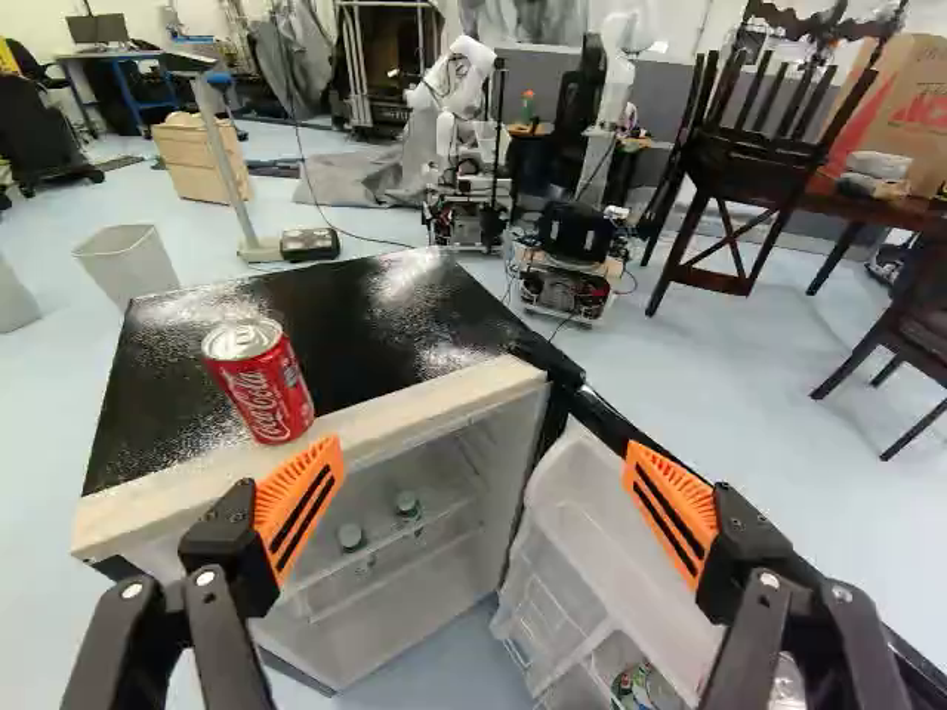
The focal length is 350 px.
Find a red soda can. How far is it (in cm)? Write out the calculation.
Location: (258, 382)
Edge pixels: (227, 321), (301, 433)
Size in pixels = √((301 - 227)² + (433 - 321)²) = 134 px
Real size ≈ 11.2 cm
Distance from the camera = focal length × real size / size in pixels = 350 × 11.2 / 134 = 29.3 cm
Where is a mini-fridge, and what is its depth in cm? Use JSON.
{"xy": [444, 318], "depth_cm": 48.8}
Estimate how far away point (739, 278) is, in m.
1.681
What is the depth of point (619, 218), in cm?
148.8
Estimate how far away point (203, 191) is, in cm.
292.4
